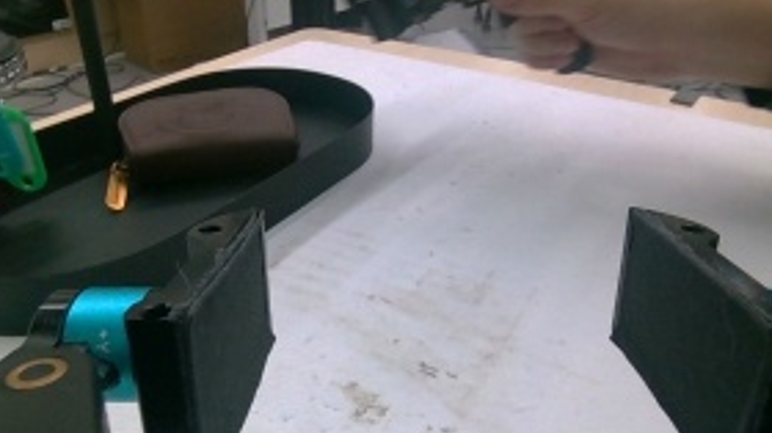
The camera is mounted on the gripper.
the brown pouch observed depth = 36 cm
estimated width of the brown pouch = 10 cm
